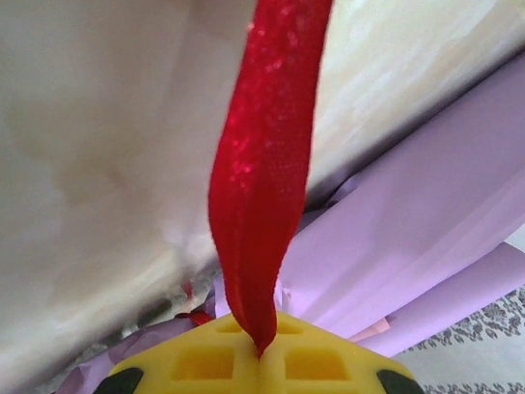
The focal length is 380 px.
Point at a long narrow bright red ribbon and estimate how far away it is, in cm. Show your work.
Location: (257, 190)
Endpoints: (220, 140), (308, 156)
Size in the image = √((308 − 220)² + (156 − 140)²) = 89 px
True size ≈ 1.2 cm
Distance from the camera = focal length × true size / size in the image = 380 × 1.2 / 89 = 5.1 cm
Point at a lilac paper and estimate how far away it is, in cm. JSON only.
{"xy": [424, 314], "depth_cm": 17.5}
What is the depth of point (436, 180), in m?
0.162
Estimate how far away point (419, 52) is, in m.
0.095
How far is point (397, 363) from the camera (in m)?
0.066
